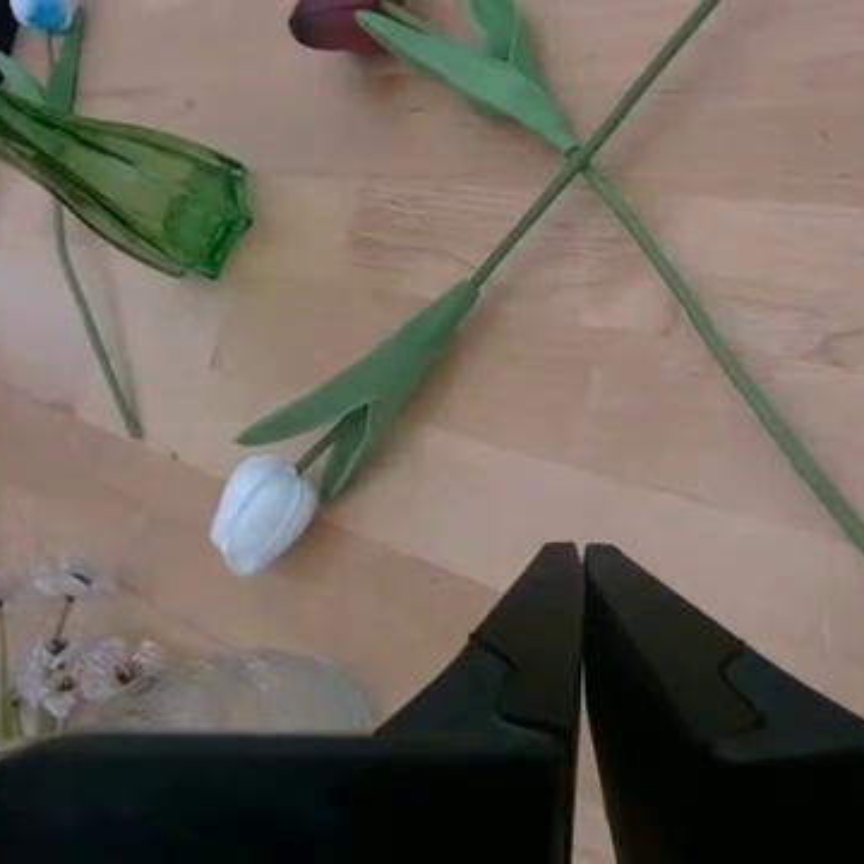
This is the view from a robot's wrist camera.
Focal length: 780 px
Operator: I'm curious how wide the white tulip at (270, 502) is. Use millimetres. Roughly is fine. Tell me briefly.
Robot: Something like 41 millimeters.
Operator: I need to know which is nearer the camera, the green vase or the soft green leaf at (375, 382). Answer in a sentence.
Robot: The soft green leaf is nearer.
Operator: depth of the dark red tulip at (339, 34)
Use millimetres. Roughly is fine. Answer in a sentence.
Robot: The camera is 319 millimeters from the dark red tulip at (339, 34).
